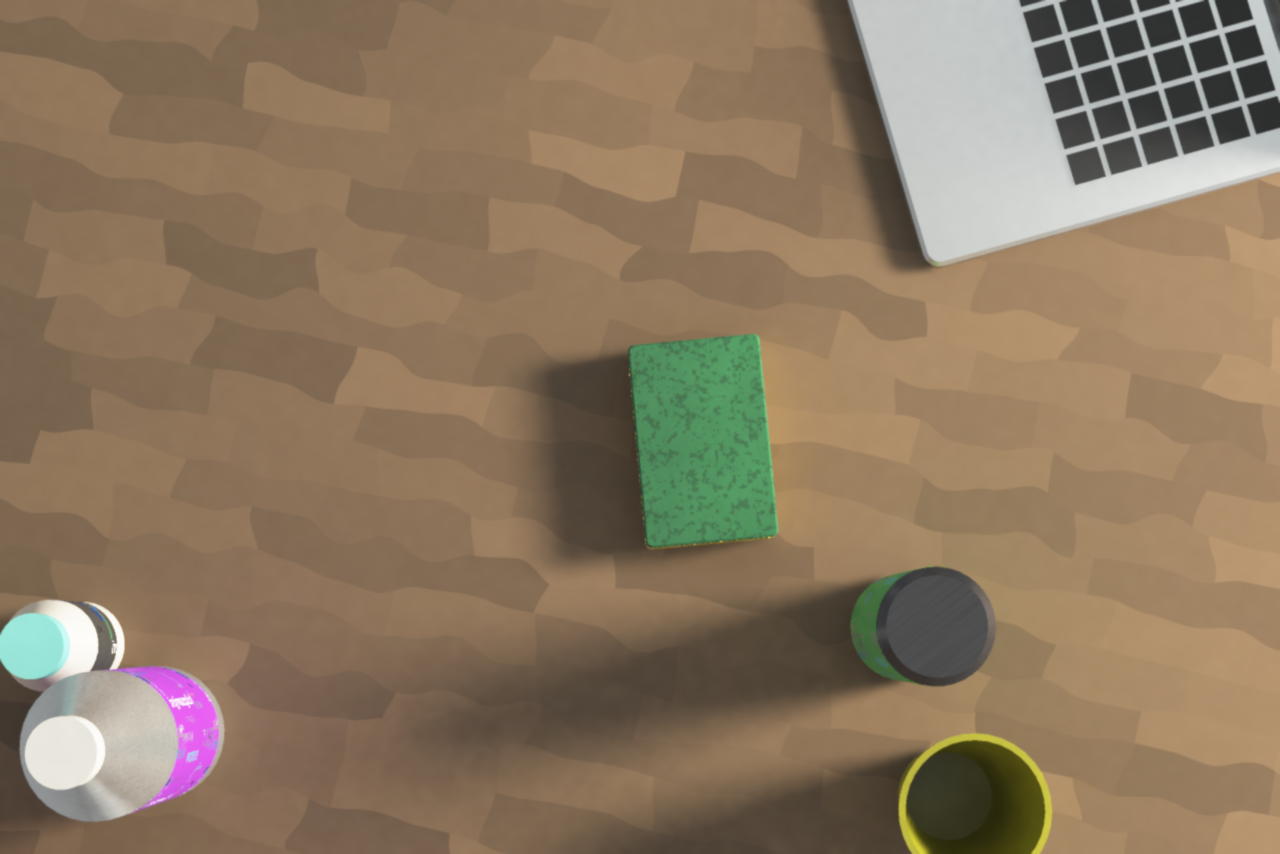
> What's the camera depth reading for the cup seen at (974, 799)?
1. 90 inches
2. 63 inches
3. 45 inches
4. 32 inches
3.
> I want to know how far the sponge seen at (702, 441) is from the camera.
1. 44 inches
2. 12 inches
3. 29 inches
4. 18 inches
1.
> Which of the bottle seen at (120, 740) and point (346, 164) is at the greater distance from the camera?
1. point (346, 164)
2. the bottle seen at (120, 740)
1.
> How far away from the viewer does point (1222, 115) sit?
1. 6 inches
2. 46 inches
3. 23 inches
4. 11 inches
2.
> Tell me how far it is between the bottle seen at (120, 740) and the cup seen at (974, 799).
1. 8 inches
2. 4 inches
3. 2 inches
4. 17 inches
4.
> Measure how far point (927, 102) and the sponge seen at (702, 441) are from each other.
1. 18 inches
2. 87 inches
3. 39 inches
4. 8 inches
4.
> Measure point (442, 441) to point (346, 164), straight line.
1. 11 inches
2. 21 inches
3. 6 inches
3.
